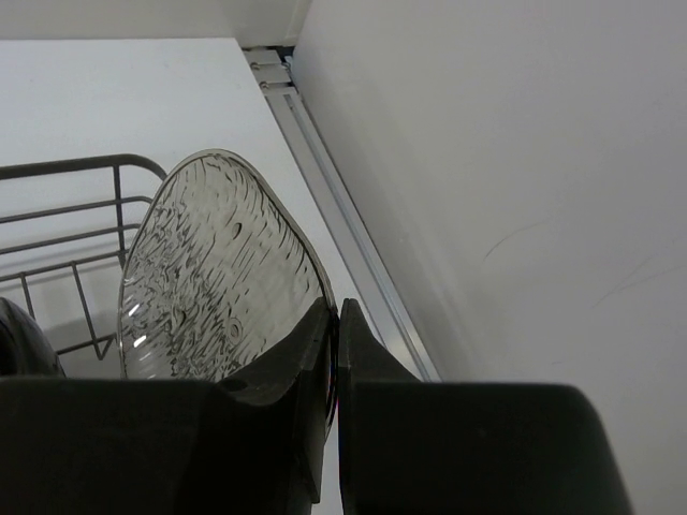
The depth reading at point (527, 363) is 0.346 m.
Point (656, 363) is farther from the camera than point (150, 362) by 0.055 m.
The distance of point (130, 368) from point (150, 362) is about 0.018 m.
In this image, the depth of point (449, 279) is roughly 0.397 m.
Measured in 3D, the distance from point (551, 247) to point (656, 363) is 0.097 m.
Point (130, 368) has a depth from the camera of 0.217 m.
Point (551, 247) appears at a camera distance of 0.302 m.
